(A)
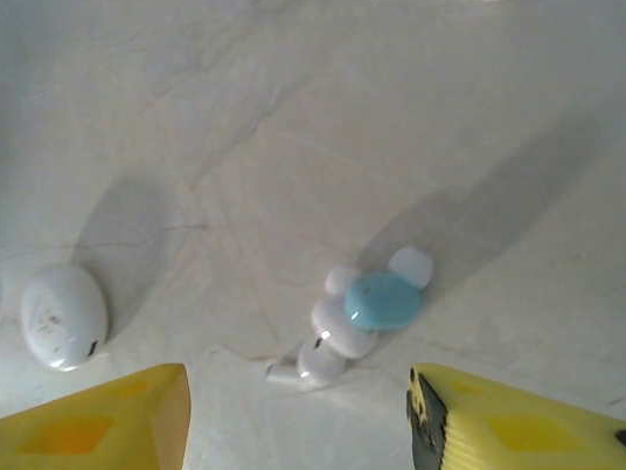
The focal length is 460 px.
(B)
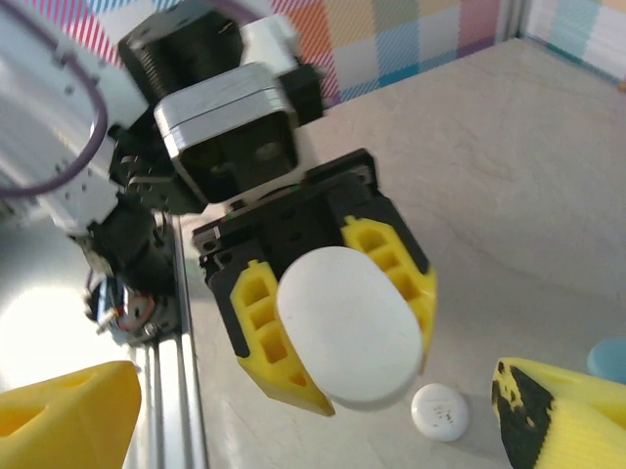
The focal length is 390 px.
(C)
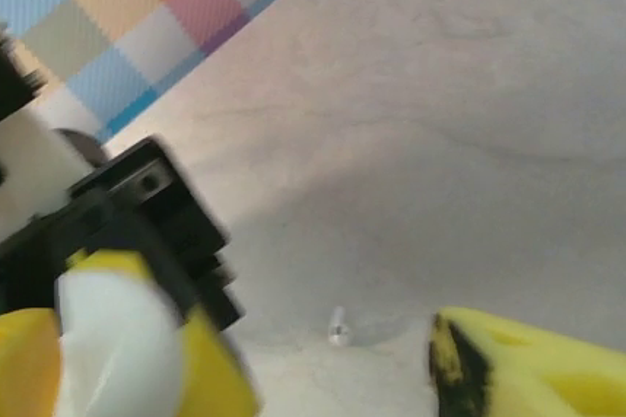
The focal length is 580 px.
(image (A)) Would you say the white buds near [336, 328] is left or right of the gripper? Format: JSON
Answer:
{"value": "right"}
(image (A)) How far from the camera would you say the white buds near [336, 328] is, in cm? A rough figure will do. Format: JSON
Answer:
{"value_cm": 14}
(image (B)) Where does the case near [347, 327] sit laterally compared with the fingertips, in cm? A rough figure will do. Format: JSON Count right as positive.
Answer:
{"right_cm": 1}
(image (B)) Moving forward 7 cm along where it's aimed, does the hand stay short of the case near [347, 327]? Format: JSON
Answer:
{"value": false}
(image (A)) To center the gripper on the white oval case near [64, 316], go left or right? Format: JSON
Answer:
{"value": "left"}
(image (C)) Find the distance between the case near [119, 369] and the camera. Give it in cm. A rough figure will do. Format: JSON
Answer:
{"value_cm": 10}
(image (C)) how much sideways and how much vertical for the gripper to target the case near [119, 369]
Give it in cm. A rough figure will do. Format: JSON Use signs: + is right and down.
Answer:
{"right_cm": -2, "down_cm": 1}
